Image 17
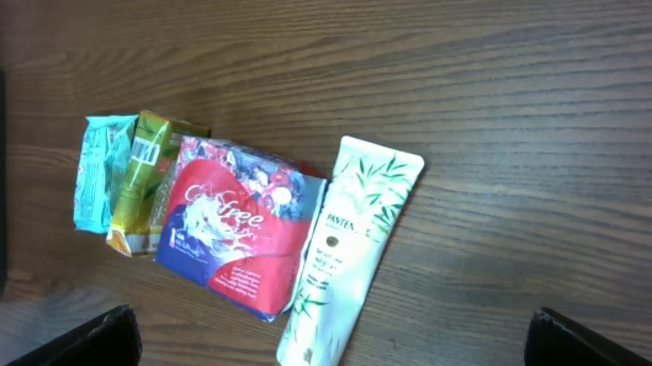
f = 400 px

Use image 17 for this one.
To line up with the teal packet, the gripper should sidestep left.
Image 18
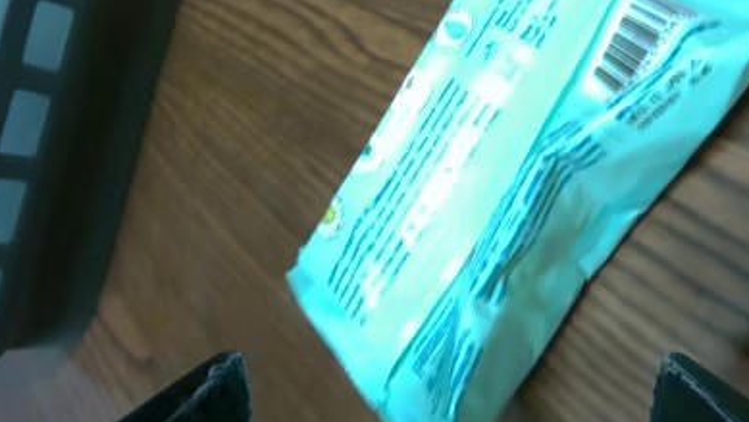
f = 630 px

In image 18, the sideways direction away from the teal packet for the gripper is left.
